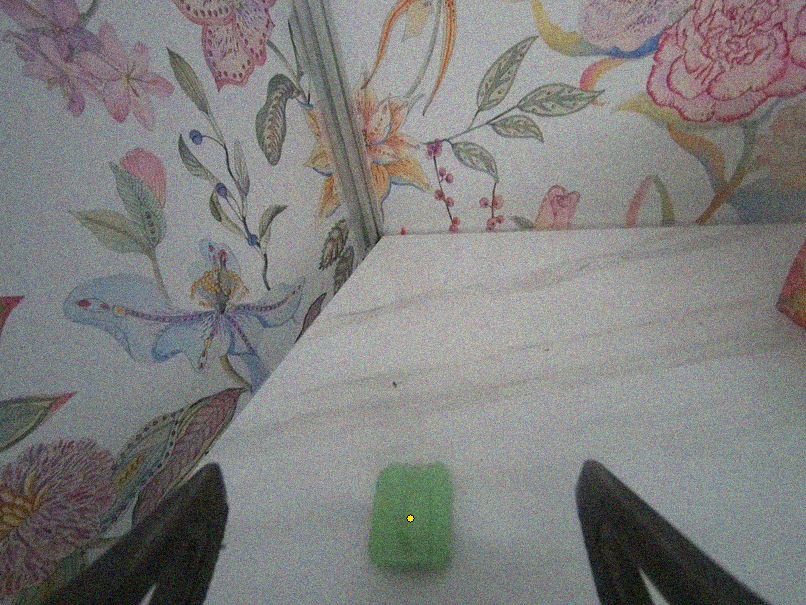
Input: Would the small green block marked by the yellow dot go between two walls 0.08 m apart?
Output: Yes.
